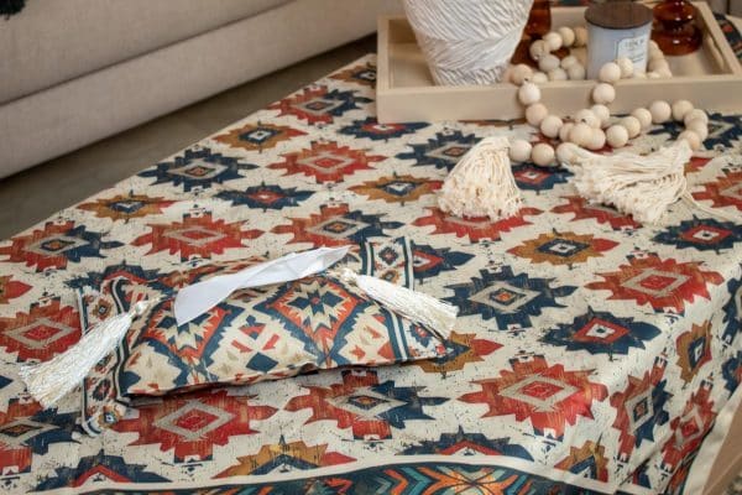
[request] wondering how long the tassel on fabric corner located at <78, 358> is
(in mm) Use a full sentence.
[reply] The estimate for the length of the tassel on fabric corner located at <78, 358> is 134 millimeters.
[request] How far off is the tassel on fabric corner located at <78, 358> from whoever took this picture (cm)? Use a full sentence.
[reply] The estimated depth of the tassel on fabric corner located at <78, 358> from the camera is 135.6 centimeters.
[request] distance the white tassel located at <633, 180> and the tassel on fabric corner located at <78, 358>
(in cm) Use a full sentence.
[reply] Taking depth into account, the white tassel located at <633, 180> and the tassel on fabric corner located at <78, 358> are 60.4 centimeters apart.
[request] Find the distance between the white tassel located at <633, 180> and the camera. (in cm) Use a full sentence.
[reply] Along the camera's viewing axis, the white tassel located at <633, 180> is 158.5 centimeters out.
